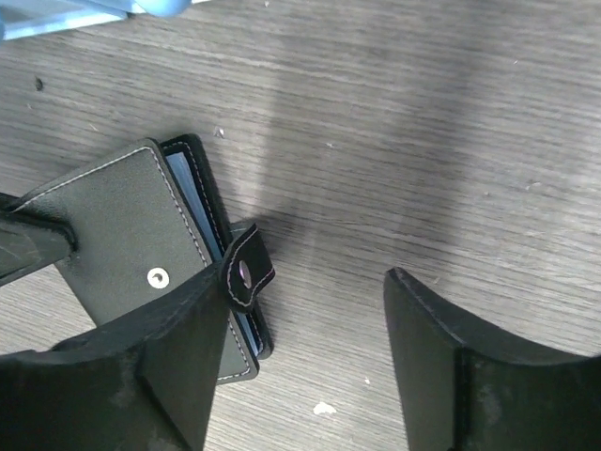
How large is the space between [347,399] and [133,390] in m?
0.13

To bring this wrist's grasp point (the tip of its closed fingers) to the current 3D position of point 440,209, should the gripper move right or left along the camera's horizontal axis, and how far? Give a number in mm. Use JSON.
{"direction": "right", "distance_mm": 49}

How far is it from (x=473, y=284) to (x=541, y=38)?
0.282 feet

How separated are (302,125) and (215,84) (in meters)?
0.04

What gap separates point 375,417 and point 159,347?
132mm

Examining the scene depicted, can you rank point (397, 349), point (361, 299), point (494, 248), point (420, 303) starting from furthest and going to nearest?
point (361, 299), point (494, 248), point (397, 349), point (420, 303)

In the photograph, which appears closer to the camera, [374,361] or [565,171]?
[565,171]

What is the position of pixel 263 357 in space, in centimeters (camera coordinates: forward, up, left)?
(18.6, -6.0, 1.7)

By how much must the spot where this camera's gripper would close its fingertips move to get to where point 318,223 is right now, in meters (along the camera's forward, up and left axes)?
(0.013, 0.018, -0.005)

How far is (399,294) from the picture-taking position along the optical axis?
12.0 centimetres

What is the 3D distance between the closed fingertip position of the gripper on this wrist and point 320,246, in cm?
1.9

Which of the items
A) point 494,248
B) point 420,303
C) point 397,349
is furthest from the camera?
point 494,248

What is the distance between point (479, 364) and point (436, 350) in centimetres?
2.2

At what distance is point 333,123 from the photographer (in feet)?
0.49

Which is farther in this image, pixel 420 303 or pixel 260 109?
pixel 260 109

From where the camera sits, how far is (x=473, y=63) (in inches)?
5.18

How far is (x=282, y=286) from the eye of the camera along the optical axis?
175 millimetres

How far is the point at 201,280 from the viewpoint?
12.1cm

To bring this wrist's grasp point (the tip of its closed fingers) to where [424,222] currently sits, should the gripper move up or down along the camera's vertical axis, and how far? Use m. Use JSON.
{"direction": "up", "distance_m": 0.019}

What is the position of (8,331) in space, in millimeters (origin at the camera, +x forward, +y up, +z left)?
(234, -60, 165)

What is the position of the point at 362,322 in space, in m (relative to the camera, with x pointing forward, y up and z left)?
(0.169, -0.041, -0.026)

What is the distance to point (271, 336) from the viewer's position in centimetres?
18.4

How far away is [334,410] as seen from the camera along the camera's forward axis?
185mm

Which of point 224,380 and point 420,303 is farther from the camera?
point 224,380

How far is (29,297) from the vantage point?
0.22 meters

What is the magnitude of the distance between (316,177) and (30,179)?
14.3cm

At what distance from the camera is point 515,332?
0.15 meters
